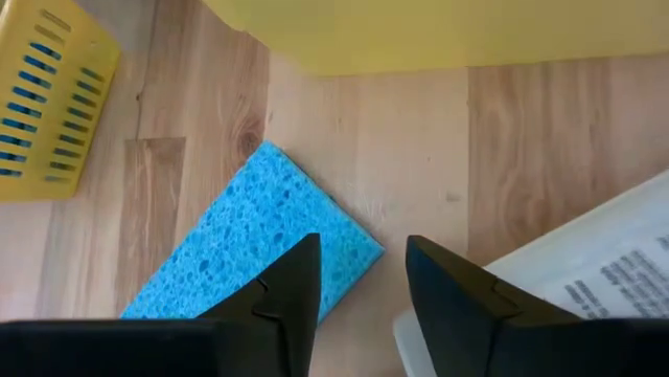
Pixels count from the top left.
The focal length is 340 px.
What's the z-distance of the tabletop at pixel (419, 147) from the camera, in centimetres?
13
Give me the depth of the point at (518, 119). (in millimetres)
125
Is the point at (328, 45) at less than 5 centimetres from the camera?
No.
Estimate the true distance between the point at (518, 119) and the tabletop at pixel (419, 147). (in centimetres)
4
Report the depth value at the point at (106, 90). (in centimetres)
19
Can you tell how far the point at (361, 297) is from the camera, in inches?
5
